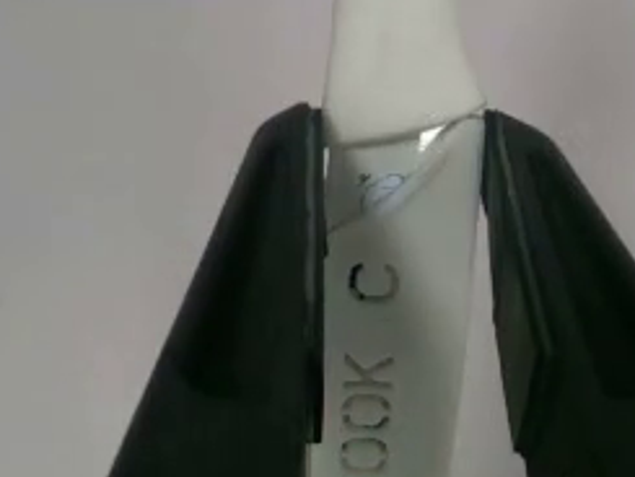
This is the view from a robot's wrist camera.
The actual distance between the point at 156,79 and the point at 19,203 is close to 55 mm.
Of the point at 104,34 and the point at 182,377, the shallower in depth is the point at 182,377.
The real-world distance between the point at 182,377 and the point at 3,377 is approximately 177 mm.
